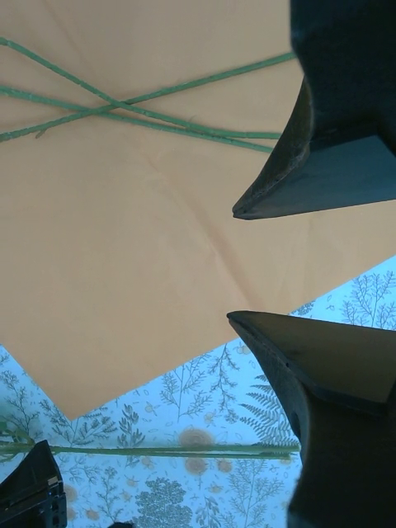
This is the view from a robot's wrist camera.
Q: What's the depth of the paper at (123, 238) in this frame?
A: 342 mm
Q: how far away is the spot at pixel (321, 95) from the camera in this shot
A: 45 mm
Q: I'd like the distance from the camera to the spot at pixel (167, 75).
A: 292 mm
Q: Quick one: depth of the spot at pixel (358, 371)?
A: 69 mm
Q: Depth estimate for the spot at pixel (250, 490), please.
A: 445 mm
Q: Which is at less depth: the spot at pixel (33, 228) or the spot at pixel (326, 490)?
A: The spot at pixel (326, 490)
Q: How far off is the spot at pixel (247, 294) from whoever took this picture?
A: 355 mm
